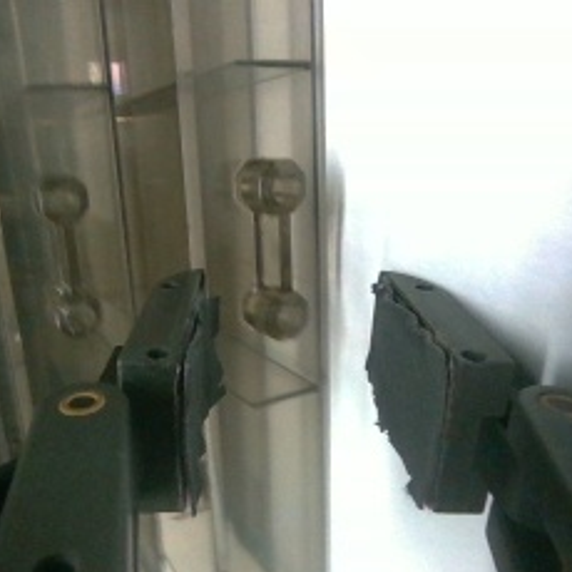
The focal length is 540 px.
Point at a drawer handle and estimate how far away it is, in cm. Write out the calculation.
Position in the image: (63, 202)
Edges: (59, 178), (81, 333)
Apparent size = √((81 - 59)² + (333 - 178)²) = 157 px
Physical size ≈ 3.6 cm
Distance from the camera = focal length · physical size / apparent size = 540 · 3.6 / 157 = 12.4 cm
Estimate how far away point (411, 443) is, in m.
0.080
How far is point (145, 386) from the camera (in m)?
0.070
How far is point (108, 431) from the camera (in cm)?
6.1
